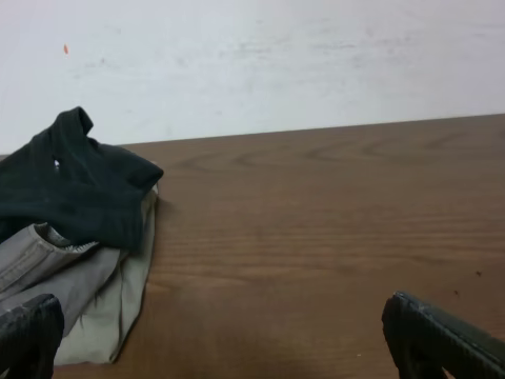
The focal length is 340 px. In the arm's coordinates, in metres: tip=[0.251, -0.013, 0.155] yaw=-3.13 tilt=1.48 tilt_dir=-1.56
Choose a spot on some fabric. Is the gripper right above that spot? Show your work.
Fabric: at (73, 184)
Spot straight below the gripper: below the image
Offset right in the image ≈ -0.135 m
Offset up in the image ≈ 0.195 m
Image right, in the arm's axes = (cos(yaw), sin(yaw)) = (cos(-3.13), sin(-3.13)) = (-1.000, -0.012)
Image up, in the arm's axes = (-sin(yaw), cos(yaw)) = (0.012, -1.000)
Move = offset right × image right + offset up × image up = -0.135 × (-1.000, -0.012) + 0.195 × (0.012, -1.000) = (0.137, -0.193) m
Goal = tip + move = (0.251, -0.013) + (0.137, -0.193) = (0.388, -0.206) m
Length of the move = √(0.137² + (-0.193)²) = 0.237 m
Lined up (within 0.02 m)? 0.237 ≥ 0.02, so no
